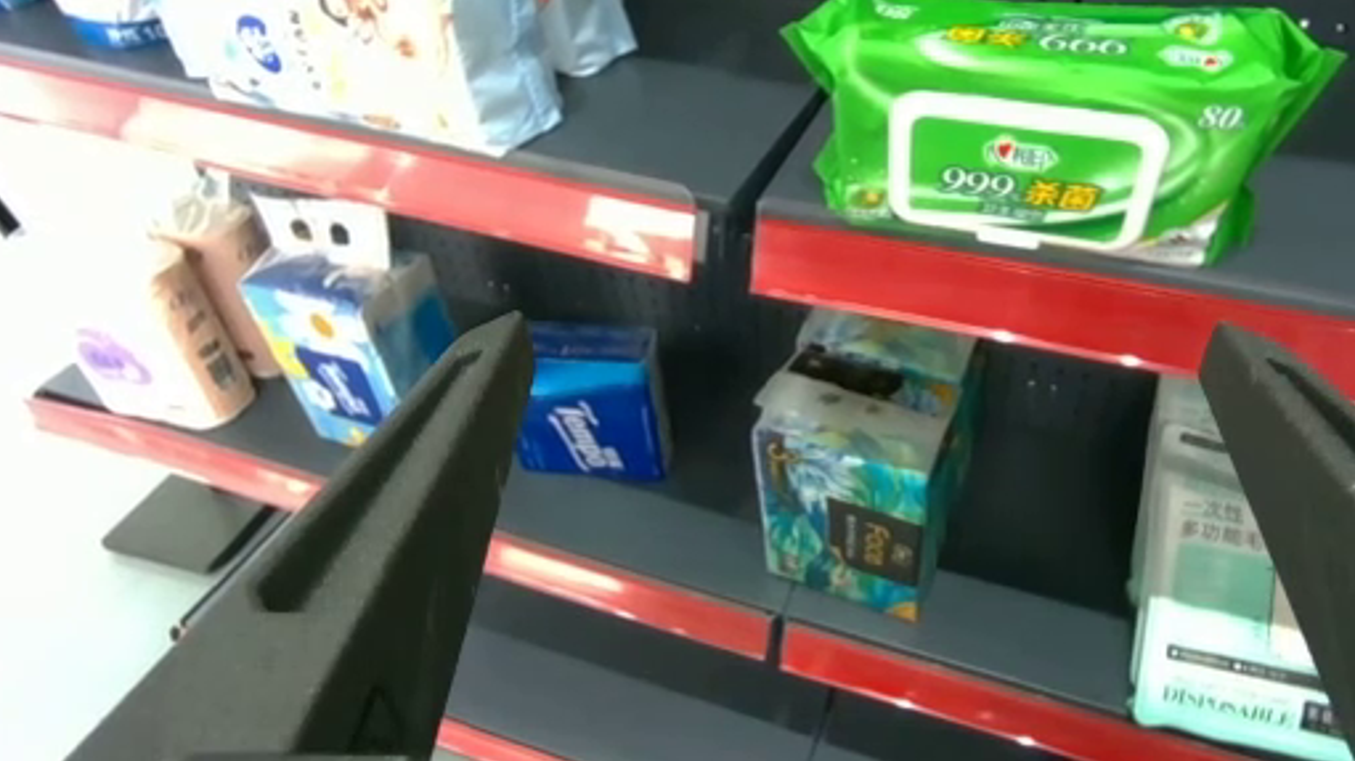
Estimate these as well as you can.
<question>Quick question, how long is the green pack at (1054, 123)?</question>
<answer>7.6 in</answer>
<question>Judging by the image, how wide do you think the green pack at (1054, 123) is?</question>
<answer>4.3 in</answer>
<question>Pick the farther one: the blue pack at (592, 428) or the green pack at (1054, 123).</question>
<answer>The blue pack</answer>
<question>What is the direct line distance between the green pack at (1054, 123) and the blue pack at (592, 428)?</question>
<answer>23.7 in</answer>
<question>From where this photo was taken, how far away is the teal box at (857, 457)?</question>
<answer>25.4 in</answer>
